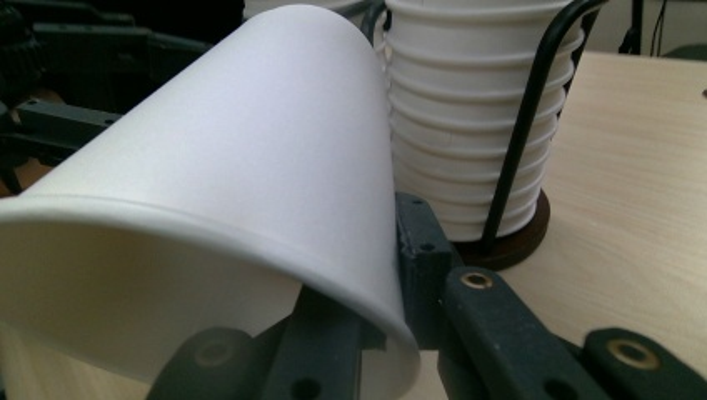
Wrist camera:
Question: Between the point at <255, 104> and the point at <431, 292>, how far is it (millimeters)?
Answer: 49

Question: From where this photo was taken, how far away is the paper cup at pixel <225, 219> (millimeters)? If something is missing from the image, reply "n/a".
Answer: 47

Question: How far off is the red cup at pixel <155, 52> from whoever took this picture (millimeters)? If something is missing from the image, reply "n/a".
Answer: n/a

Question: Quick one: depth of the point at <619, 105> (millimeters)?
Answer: 331

